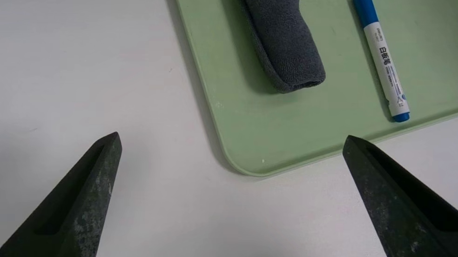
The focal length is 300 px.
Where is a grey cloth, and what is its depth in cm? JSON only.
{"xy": [286, 49], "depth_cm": 25.4}
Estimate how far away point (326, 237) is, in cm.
28.0
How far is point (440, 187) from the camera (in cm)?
31.5
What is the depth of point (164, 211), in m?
0.254
